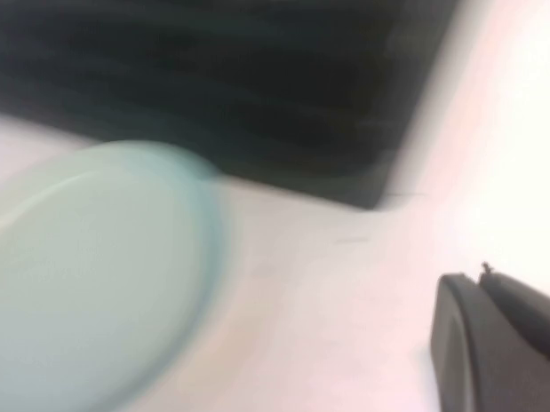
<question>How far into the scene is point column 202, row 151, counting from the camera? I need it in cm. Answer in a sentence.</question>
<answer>As far as I can tell, point column 202, row 151 is 37.8 cm from the camera.</answer>
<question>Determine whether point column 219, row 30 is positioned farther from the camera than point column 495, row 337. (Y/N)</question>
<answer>Y</answer>
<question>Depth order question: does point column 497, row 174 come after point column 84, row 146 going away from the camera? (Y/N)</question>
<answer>N</answer>
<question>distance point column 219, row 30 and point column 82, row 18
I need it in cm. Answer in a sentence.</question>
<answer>In the real scene, point column 219, row 30 and point column 82, row 18 are separated by 12.9 cm, point to point.</answer>
